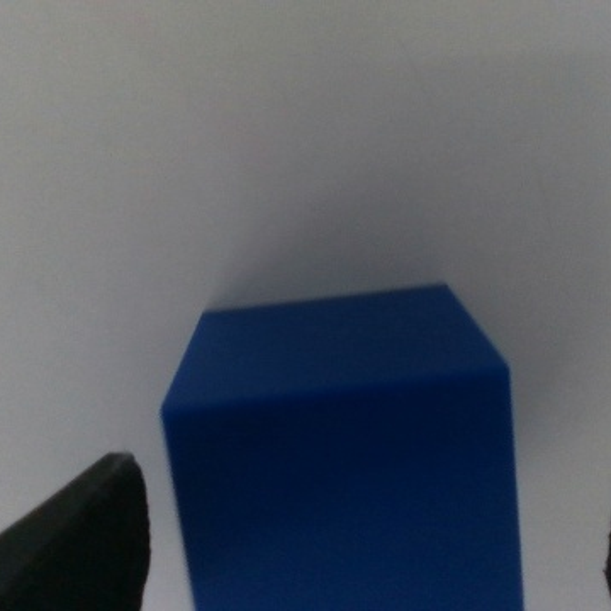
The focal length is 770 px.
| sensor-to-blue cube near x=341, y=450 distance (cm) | 12 |
